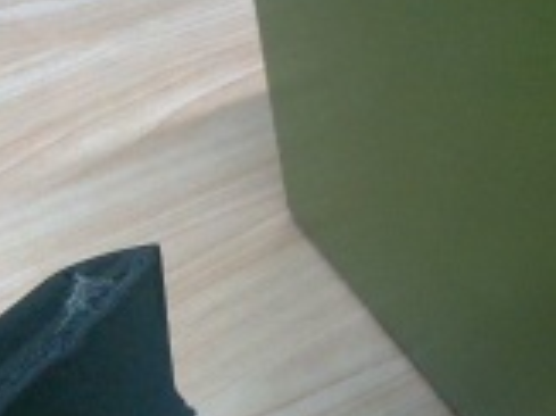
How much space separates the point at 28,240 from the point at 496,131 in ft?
0.575

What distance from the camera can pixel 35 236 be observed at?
0.822 ft

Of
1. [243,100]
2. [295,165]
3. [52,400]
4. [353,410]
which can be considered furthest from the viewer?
[243,100]

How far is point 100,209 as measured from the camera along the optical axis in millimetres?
256

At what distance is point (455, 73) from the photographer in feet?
0.394

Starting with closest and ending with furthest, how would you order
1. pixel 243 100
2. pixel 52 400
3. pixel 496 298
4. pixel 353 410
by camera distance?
pixel 52 400
pixel 496 298
pixel 353 410
pixel 243 100

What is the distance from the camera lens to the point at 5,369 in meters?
0.073

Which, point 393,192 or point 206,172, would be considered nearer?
point 393,192

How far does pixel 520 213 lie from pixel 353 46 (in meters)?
0.053

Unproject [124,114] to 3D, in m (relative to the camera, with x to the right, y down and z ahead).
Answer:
(-0.054, -0.034, 0.291)

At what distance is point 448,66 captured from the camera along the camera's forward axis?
4.76 inches

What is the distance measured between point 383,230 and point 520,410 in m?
0.053

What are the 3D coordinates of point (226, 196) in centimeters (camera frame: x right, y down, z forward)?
(-1.6, -0.4, 25.3)

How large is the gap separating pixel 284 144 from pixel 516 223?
105 mm

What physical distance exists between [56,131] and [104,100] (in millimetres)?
21

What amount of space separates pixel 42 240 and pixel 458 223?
0.500 ft

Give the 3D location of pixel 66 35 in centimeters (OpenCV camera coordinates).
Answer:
(-8.5, -7.0, 33.4)

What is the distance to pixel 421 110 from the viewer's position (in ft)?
0.445

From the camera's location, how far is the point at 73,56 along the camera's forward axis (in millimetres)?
322

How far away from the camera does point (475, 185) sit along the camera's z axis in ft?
0.420

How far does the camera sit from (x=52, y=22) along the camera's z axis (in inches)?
13.46
